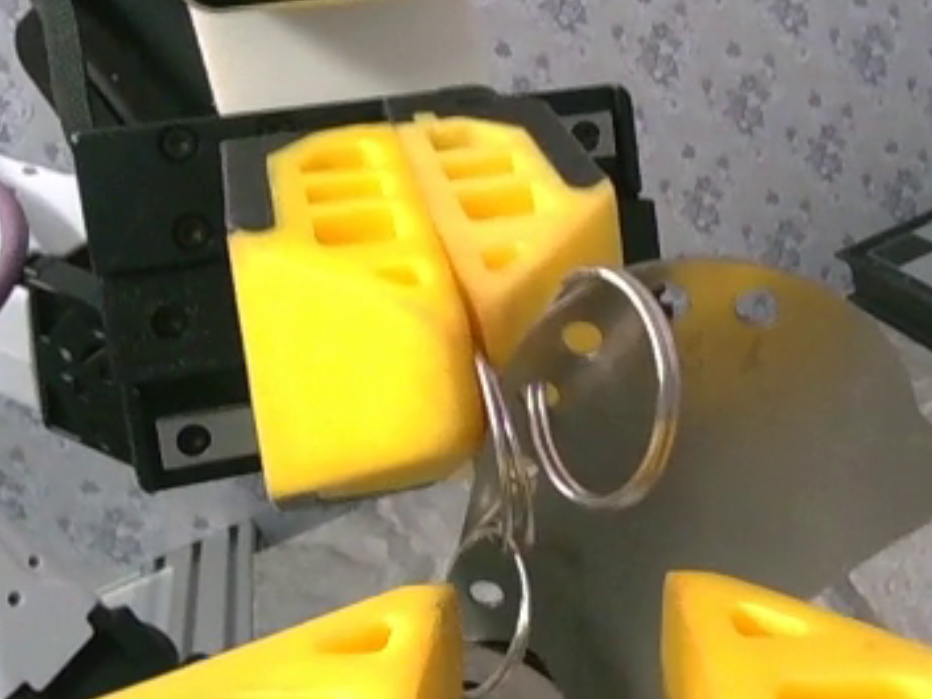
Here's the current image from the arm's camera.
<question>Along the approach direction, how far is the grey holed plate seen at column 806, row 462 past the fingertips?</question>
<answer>0.5 inches</answer>
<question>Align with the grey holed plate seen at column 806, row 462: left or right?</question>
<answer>right</answer>
